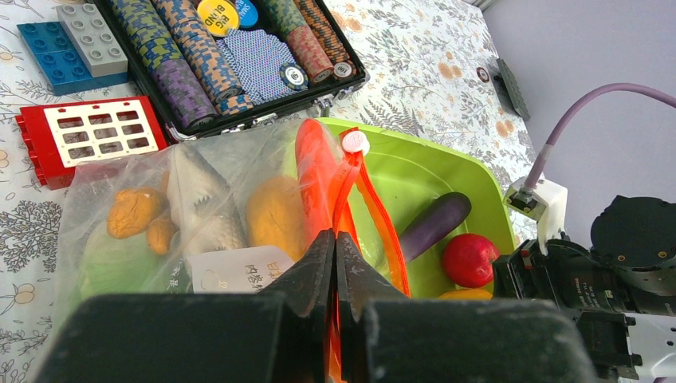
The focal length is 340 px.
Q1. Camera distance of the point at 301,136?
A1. 19.7 centimeters.

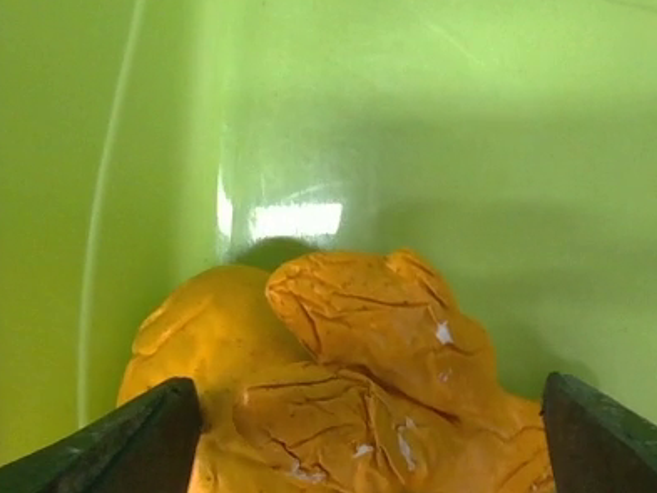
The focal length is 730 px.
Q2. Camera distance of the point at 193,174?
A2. 19.7 centimeters.

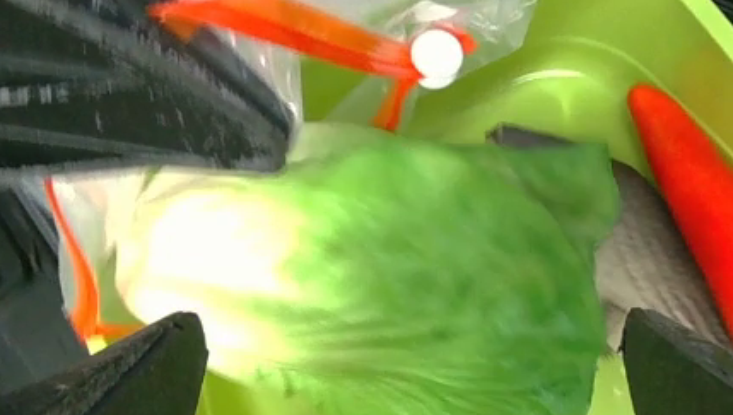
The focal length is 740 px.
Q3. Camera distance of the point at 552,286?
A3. 20.9 centimeters.

